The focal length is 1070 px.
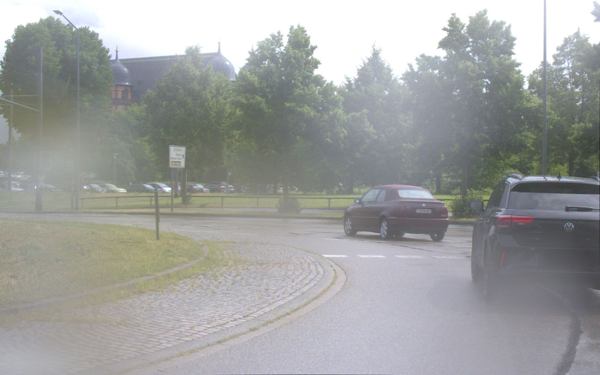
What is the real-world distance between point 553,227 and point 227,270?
16.4ft

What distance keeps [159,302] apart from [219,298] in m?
0.84

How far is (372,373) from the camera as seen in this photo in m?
7.97

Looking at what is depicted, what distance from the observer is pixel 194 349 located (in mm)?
8883

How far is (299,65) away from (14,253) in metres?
37.5

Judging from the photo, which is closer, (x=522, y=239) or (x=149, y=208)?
(x=522, y=239)

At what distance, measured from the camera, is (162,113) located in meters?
67.1

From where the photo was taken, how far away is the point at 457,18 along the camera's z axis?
153ft

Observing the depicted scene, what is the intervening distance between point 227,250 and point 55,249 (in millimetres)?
3311

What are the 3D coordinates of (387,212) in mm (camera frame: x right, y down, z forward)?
(2269, 713, 27157)

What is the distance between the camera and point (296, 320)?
1076 centimetres

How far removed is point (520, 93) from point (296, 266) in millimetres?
30498

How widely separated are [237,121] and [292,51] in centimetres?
458

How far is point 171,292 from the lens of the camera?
40.7 feet

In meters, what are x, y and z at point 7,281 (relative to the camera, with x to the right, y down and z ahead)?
(-3.08, 1.03, 11.37)

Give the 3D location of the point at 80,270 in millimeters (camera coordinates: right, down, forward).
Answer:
(-2700, 1069, 13308)

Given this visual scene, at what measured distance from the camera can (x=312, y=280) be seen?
565 inches

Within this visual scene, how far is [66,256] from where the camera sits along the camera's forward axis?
15418mm

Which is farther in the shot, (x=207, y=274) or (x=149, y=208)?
(x=149, y=208)

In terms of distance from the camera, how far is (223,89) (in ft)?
212

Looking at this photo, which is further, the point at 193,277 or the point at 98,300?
the point at 193,277

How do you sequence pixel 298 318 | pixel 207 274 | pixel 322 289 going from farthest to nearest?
pixel 207 274
pixel 322 289
pixel 298 318

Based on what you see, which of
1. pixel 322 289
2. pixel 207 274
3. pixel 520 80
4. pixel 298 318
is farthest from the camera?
pixel 520 80
